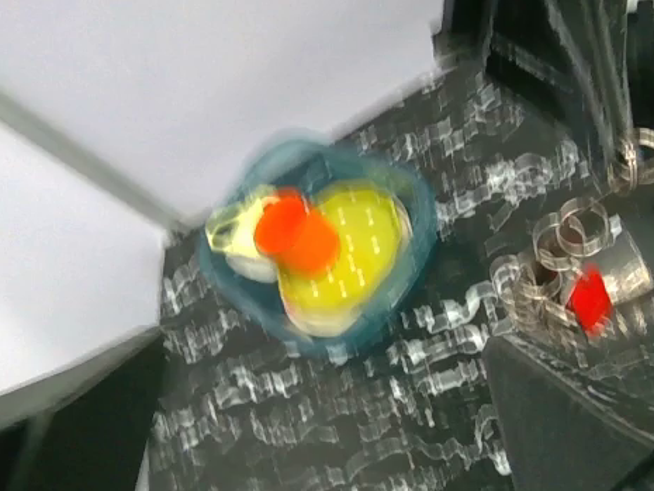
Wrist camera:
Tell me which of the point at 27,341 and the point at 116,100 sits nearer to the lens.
point at 27,341
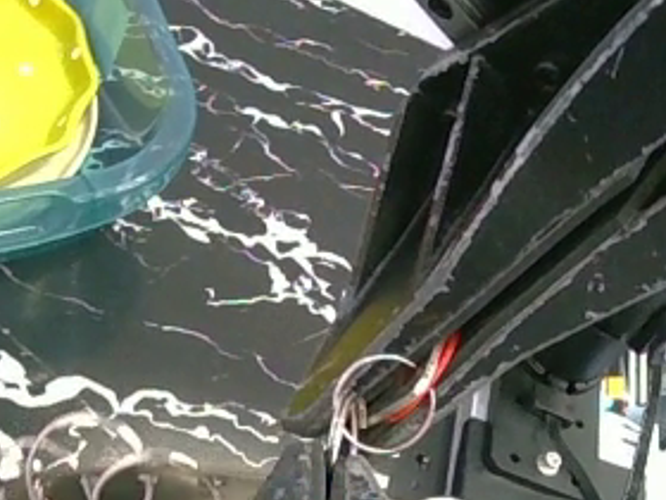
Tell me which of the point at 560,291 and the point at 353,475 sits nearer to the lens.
point at 353,475
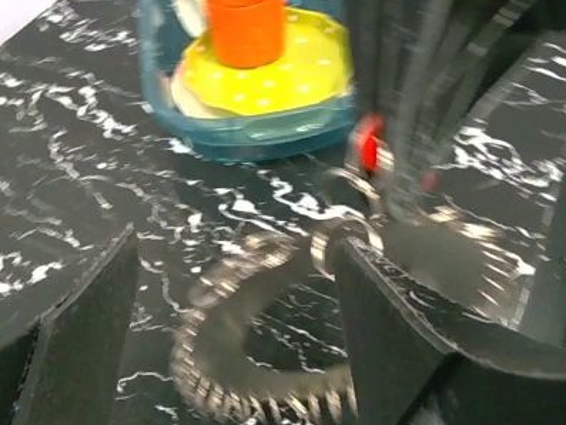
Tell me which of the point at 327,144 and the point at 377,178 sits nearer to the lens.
point at 377,178
